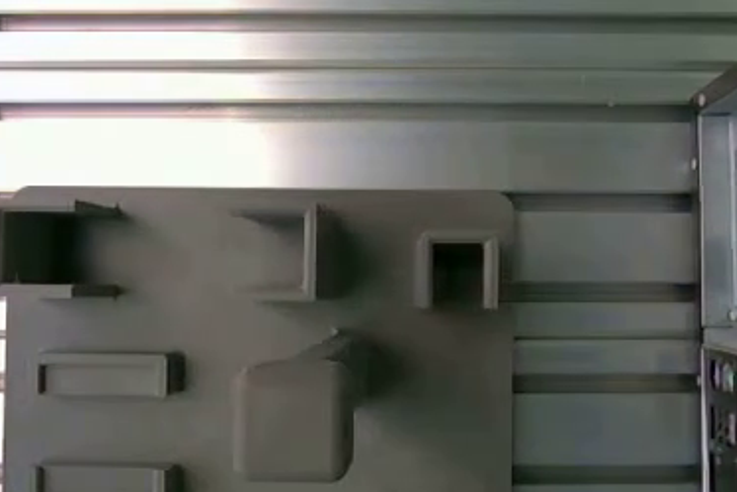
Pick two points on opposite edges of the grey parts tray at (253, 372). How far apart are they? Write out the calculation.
Real size ≈ 21.6 cm
Opposite edges: (6, 433), (510, 433)
Size in pixels = 510 - 6 = 504 px
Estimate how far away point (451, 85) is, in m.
0.345
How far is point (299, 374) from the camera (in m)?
0.197
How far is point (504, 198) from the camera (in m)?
0.339
